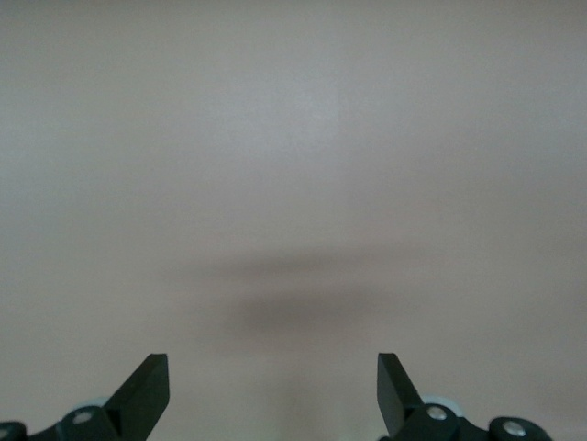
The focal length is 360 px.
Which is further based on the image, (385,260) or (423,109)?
(385,260)

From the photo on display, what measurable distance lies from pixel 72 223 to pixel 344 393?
1.797 feet

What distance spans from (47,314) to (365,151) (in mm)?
608

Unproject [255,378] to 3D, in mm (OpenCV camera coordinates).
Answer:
(-72, 271, 625)

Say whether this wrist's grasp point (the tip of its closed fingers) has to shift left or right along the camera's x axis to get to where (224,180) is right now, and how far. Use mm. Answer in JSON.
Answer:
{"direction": "left", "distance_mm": 107}

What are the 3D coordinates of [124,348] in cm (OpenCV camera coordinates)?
(-30.1, 21.7, 61.8)

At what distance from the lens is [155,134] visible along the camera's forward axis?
566 mm

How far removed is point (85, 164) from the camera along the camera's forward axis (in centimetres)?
57.5

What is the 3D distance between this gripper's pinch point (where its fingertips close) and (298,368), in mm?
496

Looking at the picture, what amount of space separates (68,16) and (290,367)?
0.68 meters

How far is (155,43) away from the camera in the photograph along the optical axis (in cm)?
54.7

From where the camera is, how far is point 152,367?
0.467 feet

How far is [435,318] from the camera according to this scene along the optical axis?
610 mm

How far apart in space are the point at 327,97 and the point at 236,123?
0.492ft

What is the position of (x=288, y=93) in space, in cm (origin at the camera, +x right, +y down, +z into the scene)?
(-1.2, -20.5, 55.4)

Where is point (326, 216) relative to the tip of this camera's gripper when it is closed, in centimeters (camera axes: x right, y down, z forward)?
(6.1, -7.6, 42.2)

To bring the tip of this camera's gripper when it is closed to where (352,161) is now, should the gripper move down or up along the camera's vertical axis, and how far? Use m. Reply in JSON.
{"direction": "up", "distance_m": 0.164}

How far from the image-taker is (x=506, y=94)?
553 mm

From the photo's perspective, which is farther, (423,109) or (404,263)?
(404,263)

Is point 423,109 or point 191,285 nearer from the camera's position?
point 423,109

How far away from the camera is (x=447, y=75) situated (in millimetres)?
548

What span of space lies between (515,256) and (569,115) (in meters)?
0.24

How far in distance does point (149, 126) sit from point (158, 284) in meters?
0.26

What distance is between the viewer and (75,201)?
1.911 feet

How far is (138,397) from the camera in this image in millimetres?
125
